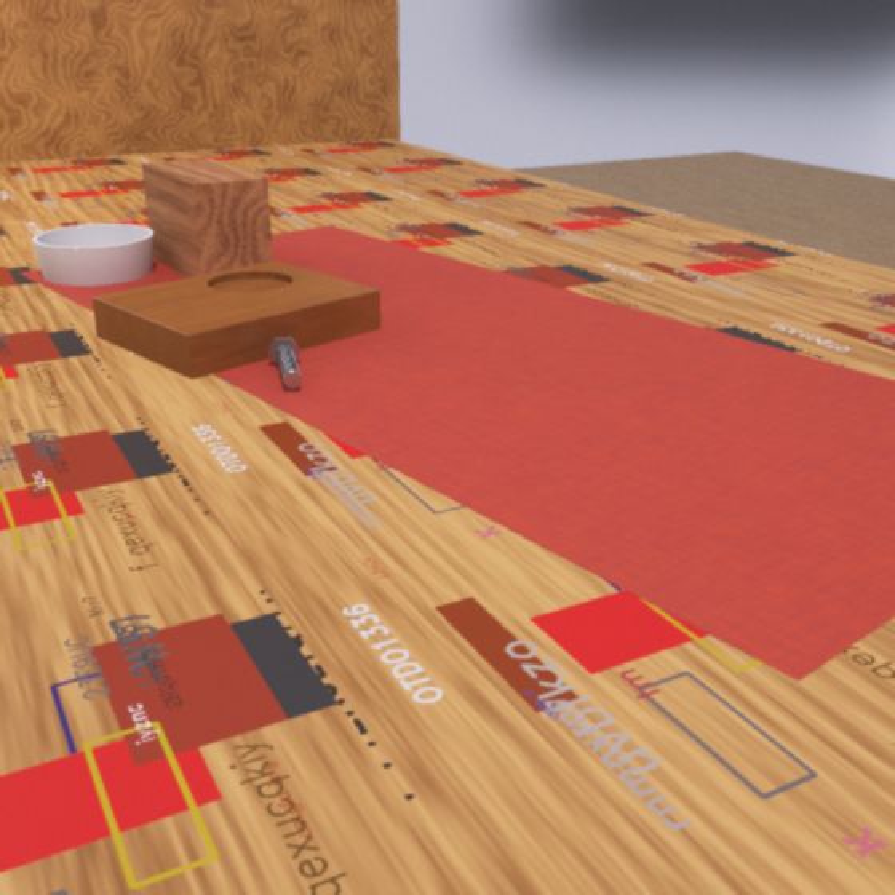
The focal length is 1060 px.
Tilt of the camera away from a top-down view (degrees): 67
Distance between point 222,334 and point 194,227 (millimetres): 155
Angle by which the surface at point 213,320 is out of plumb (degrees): 89
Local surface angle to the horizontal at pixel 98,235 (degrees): 85
